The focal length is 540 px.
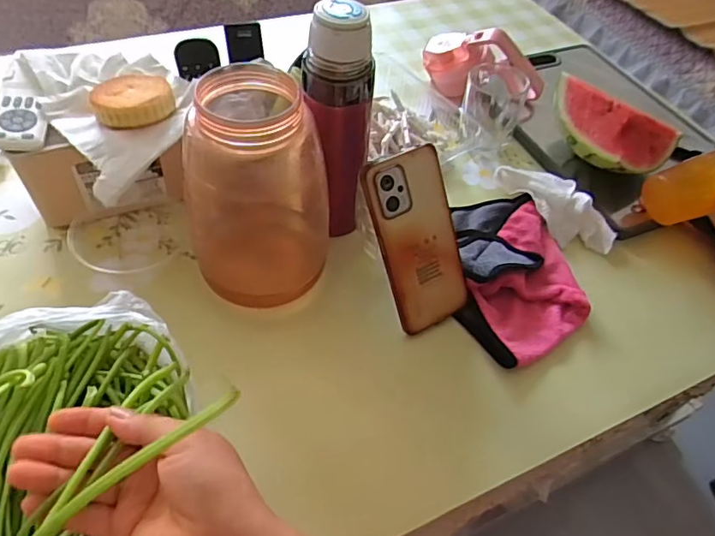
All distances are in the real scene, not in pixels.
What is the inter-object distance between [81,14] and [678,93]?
49.40 inches

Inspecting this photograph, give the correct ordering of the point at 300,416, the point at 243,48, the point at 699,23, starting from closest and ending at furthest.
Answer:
1. the point at 300,416
2. the point at 243,48
3. the point at 699,23

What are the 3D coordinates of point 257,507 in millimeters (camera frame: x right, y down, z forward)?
(-57, 136, 305)

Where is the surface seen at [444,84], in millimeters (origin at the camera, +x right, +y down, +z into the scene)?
(124, -261, 760)

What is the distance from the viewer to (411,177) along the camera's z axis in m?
0.466

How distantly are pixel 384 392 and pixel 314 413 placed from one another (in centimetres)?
6.7

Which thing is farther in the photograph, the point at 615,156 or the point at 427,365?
the point at 615,156

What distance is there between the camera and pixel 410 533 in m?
0.434

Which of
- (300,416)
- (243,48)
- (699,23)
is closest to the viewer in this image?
(300,416)

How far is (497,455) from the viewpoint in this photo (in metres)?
0.460

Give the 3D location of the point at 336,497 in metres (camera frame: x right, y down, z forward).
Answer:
(-0.018, 0.196, 0.458)

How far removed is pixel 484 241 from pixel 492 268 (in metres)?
0.059

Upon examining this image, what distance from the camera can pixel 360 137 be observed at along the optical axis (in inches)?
19.95

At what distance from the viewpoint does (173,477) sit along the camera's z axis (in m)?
0.299

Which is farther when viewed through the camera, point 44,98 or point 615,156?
point 615,156

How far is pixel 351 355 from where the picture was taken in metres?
0.512

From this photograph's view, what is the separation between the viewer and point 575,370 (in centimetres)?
50.1

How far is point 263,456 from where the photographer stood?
0.475 metres

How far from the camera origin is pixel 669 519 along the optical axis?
1053 millimetres

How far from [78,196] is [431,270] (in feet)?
1.148

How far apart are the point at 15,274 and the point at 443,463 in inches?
17.27

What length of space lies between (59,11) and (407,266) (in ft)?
3.397

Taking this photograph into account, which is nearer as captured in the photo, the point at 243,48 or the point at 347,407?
the point at 347,407
